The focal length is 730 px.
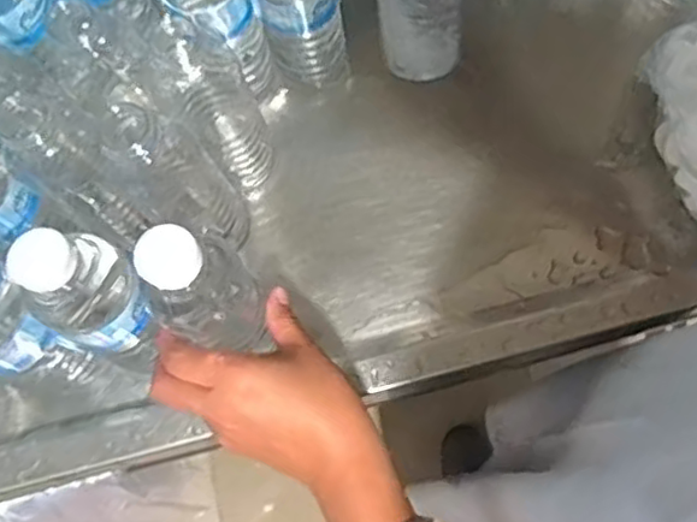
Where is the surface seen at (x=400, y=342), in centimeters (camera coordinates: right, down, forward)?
(3.7, 5.6, 51.4)

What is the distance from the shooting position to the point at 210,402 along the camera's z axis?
42.4cm

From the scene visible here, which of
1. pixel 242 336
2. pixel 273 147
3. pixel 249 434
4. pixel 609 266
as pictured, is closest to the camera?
pixel 249 434

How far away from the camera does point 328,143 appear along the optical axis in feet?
1.873

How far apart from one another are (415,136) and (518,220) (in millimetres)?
107

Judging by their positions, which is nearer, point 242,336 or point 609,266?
point 242,336

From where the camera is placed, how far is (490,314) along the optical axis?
515 mm

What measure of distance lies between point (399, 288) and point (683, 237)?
21.0 centimetres

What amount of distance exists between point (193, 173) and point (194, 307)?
16.7 cm

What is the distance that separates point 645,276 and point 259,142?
0.301m

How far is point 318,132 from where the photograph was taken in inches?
22.58

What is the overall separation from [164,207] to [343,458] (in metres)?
0.229

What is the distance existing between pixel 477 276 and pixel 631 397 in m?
0.164

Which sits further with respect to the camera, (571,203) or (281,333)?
(571,203)

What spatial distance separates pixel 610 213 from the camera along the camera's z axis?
0.536 metres

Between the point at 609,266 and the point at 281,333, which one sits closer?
the point at 281,333

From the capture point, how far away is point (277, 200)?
560 mm

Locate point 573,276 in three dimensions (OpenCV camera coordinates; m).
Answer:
(0.162, 0.011, 0.518)

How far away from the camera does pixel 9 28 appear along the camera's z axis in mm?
487

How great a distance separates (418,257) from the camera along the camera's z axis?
538mm

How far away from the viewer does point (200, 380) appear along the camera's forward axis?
0.430 metres

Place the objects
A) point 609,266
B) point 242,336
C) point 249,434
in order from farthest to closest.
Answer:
point 609,266 > point 242,336 > point 249,434

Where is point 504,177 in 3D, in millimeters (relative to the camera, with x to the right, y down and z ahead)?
(121, -65, 559)
